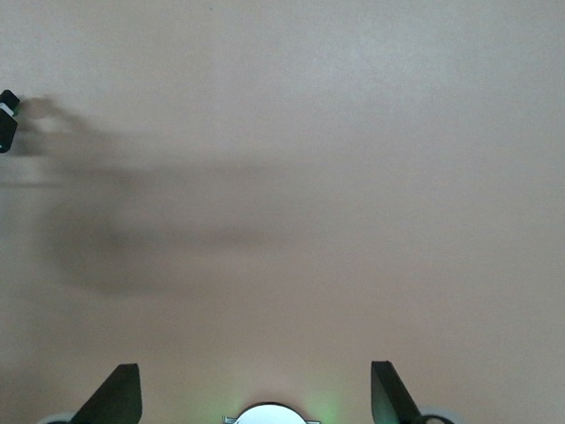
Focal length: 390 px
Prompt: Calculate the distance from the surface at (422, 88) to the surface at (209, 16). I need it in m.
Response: About 0.321 m apart.

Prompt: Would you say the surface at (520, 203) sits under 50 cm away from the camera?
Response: No.

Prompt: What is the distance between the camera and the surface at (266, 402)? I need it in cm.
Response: Somewhere near 73.5 cm.

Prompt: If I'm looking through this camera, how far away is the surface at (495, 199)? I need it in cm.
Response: 61.1 cm or so.

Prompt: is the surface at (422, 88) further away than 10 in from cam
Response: Yes.

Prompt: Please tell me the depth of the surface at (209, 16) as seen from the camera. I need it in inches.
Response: Roughly 21.9 in.

